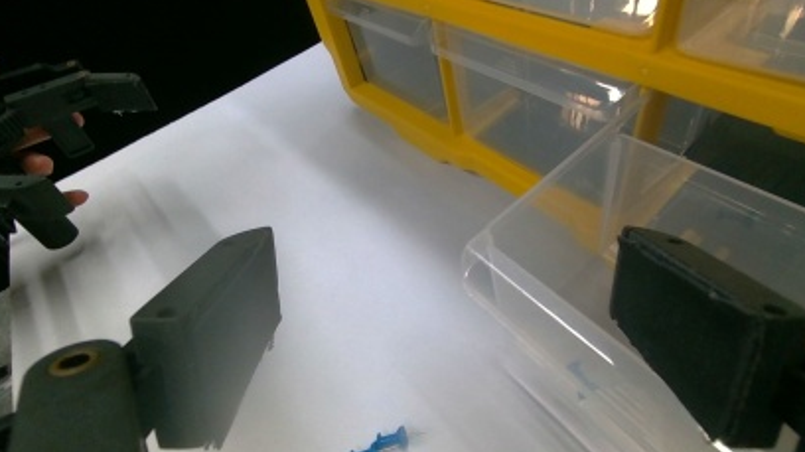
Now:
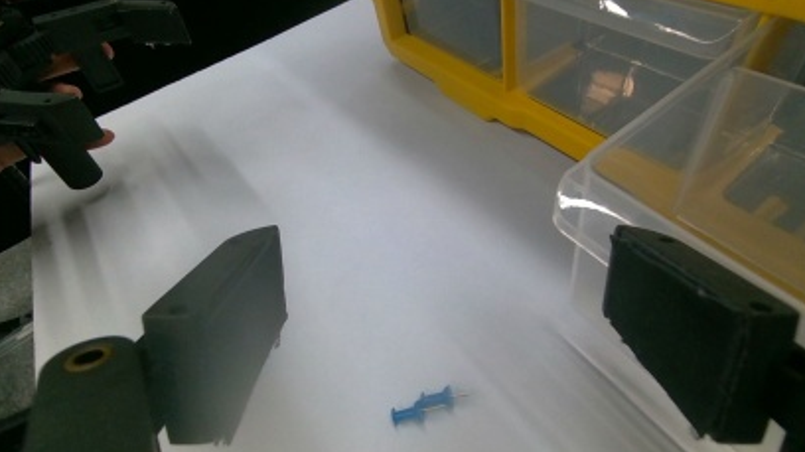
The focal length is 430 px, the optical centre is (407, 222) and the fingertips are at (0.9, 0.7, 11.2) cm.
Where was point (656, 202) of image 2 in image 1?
[584, 239]
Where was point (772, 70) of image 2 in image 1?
[662, 128]
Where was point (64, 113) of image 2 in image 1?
[34, 193]
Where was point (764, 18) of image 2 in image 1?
[643, 89]
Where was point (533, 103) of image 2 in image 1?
[479, 147]
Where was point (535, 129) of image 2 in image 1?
[483, 171]
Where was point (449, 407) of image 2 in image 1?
[403, 446]
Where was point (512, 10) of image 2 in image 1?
[449, 69]
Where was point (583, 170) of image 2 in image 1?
[483, 240]
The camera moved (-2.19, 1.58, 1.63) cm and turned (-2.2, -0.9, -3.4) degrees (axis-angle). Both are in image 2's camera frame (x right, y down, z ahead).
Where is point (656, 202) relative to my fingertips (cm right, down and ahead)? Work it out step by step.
In image 1: (584, 239)
Lens distortion: small
With the camera's turn undone = (584, 239) rotated by (2.2, 0.9, 3.4) degrees = (591, 233)
Disparity in x = 591 − 656 = -65 px
Pixels from centre = 591 − 407 = 184 px
Depth = (focal length × move right − pixels from centre × move ahead) / disparity = (430 × (-2.19) − 184 × 1.63) / (-65) = (-941.7 − 299.92) / (-65) = -1241.62 / (-65) = 19.1 cm
Right of the camera = (x − centre x) × depth / focal length = (656 − 407) × 19.1 / 430 = 11.1 cm
Down from the camera = (y − centre y) × depth / focal length = (202 − 222) × 19.1 / 430 = -0.9 cm
From the fingertips = (right, down, depth) − fingertips = (11.1, -0.9, 19.1) − (0.9, 0.7, 11.2) = (10.2, -1.6, 7.9) cm
Between the fingers? no
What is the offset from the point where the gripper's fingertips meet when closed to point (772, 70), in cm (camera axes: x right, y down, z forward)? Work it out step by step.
In image 1: (662, 128)
Lens distortion: small
With the camera's turn undone = (662, 128) rotated by (2.2, 0.9, 3.4) degrees = (679, 125)
Disparity in x = 679 − 772 = -93 px
Pixels from centre = 679 − 407 = 272 px
Depth = (focal length × move right − pixels from centre × move ahead) / disparity = (430 × (-2.19) − 272 × 1.63) / (-93) = (-941.7 − 443.36) / (-93) = -1385.06 / (-93) = 14.9 cm
Right of the camera ≈ 12.8 cm
Down from the camera ≈ -5.3 cm
From the fingertips = (right, down, depth) − fingertips = (12.8, -5.3, 14.9) − (0.9, 0.7, 11.2) = (11.9, -6.0, 3.7) cm
Between the fingers? no
